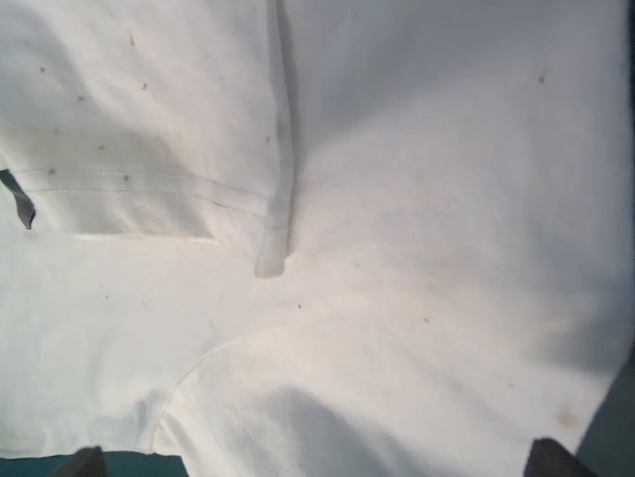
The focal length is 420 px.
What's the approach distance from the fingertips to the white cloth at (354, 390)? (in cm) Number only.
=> 4.9
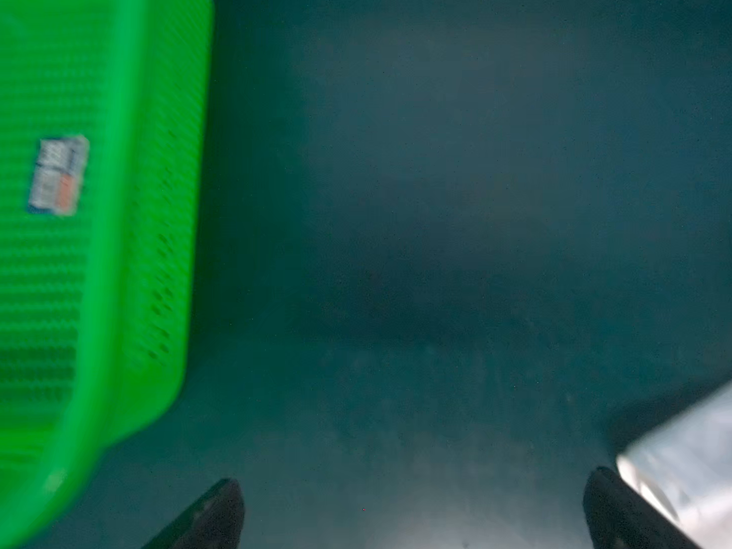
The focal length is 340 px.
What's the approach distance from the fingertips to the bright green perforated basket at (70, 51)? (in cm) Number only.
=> 23.8
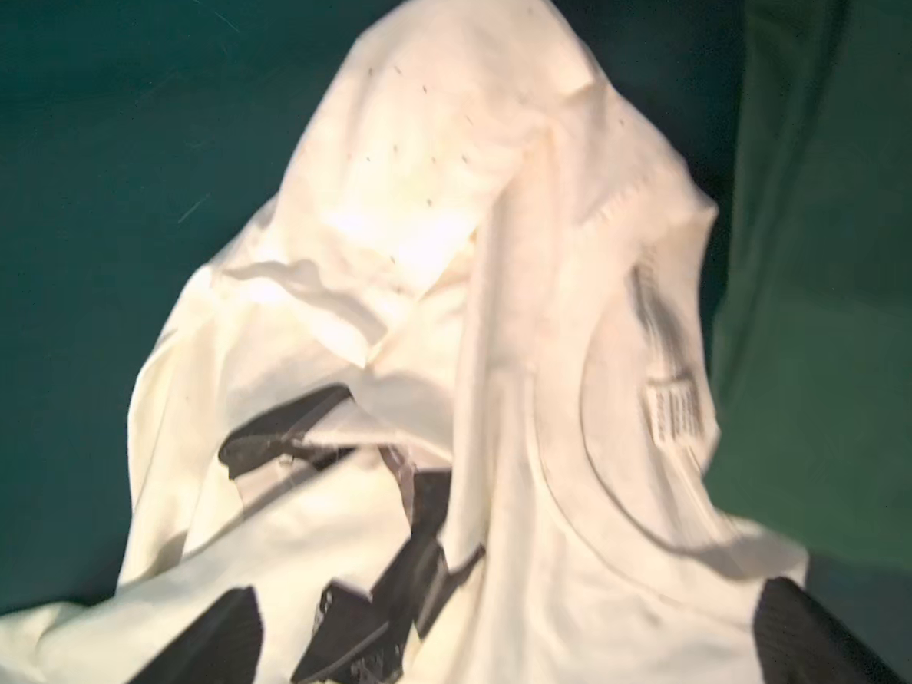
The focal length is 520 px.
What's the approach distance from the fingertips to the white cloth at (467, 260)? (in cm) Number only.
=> 17.3
